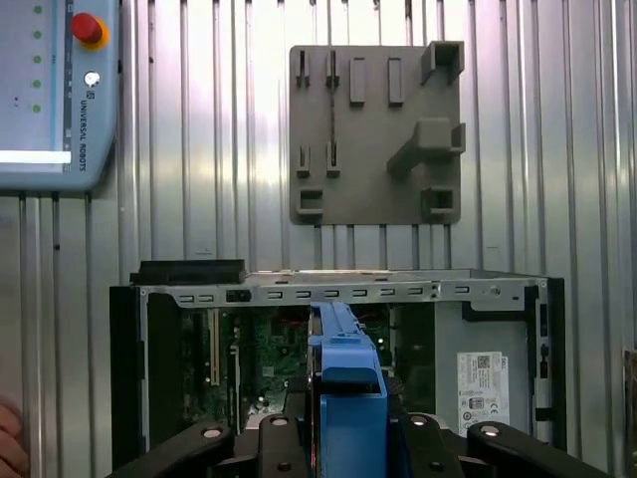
If you stretched a string from pixel (501,18) straight to pixel (30,296), how long would it be?
A. 68 cm B. 34 cm
Answer:
A
What is the depth value of pixel (146,315)?
A. 67 cm B. 21 cm C. 31 cm D. 46 cm
Answer:
C
Need depth of pixel (30,296) from the camera.
A. 102 cm B. 48 cm C. 216 cm D. 22 cm
Answer:
B
What's the camera's distance to pixel (344,221)?
A. 26 cm B. 48 cm
Answer:
B
Need depth of pixel (501,18) from the camera.
A. 50 cm B. 134 cm C. 220 cm D. 81 cm
Answer:
A
How far does pixel (593,218) lie from the point of view of this shot?
A. 24 cm B. 49 cm C. 100 cm D. 12 cm
Answer:
B
How far does the camera sit from pixel (44,436)?
A. 23 cm B. 48 cm
Answer:
B
Can you measure pixel (593,218) to pixel (38,361)?
A. 28 cm B. 114 cm C. 44 cm D. 71 cm
Answer:
D
